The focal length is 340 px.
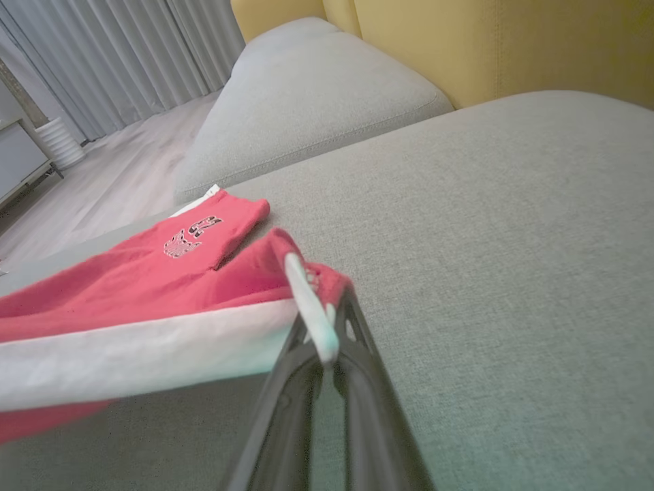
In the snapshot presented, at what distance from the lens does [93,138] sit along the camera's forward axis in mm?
3589

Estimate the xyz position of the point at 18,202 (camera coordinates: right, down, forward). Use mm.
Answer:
(-2380, -332, 2534)

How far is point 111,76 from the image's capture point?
129.86 inches

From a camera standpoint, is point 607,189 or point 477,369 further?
point 607,189

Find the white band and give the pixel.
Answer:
(95, 362)

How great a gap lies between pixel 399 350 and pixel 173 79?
12.845 ft

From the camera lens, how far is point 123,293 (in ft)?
0.851

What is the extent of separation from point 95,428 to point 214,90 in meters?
3.781

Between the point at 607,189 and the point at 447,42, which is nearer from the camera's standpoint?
the point at 607,189

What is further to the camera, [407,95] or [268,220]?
[407,95]

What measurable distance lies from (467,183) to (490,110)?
0.174m

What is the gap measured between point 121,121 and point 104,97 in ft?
0.837

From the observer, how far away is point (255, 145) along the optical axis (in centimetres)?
63.0

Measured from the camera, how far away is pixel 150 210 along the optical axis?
1.547 meters

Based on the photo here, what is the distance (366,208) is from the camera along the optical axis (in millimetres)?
299

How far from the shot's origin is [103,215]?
5.558ft

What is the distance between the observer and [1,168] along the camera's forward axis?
215.2 cm

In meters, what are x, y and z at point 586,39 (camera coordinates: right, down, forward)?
(0.365, -0.291, 0.478)
